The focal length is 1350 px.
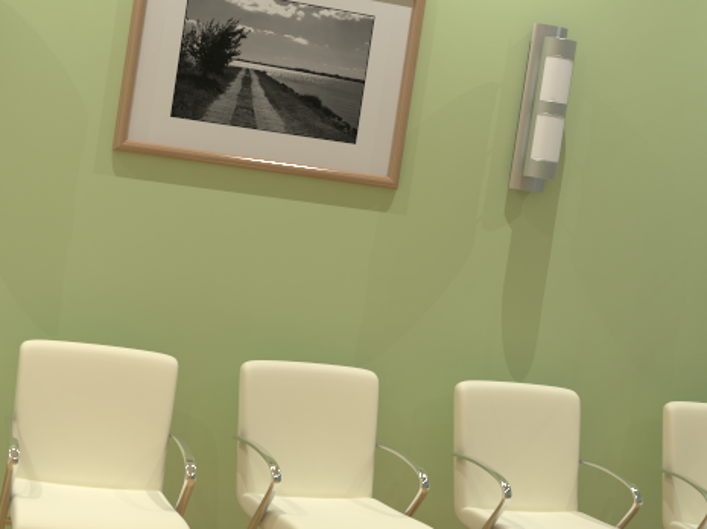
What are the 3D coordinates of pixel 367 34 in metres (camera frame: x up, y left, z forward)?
(0.77, -0.05, 4.51)

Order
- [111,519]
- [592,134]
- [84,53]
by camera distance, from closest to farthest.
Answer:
[111,519] → [84,53] → [592,134]

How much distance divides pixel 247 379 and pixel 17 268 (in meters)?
0.81

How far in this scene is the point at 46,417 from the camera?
13.2ft

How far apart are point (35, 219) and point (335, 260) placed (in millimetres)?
1027

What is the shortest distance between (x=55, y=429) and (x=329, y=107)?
1.39m

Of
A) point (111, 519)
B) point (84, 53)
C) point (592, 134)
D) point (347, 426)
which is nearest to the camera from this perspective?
point (111, 519)

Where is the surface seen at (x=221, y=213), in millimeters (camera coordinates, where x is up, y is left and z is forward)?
(166, 434, 4406)

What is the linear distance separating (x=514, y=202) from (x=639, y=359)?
78cm

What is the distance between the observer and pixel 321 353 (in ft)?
15.1

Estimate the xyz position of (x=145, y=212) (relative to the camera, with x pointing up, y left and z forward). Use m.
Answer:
(0.17, 0.67, 4.30)

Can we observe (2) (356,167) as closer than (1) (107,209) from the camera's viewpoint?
No

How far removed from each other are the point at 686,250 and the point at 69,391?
236cm

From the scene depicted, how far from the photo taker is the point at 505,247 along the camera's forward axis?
4819 millimetres

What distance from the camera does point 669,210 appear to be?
5.05 m

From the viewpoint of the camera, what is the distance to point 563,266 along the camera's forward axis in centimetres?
491

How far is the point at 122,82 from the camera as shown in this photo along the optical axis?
4210 millimetres

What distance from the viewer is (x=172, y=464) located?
446 cm

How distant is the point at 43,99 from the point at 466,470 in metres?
1.84

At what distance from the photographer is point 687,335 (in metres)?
5.15

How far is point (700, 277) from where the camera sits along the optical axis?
16.9 feet

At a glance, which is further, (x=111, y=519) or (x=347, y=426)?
(x=347, y=426)

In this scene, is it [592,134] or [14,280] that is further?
[592,134]
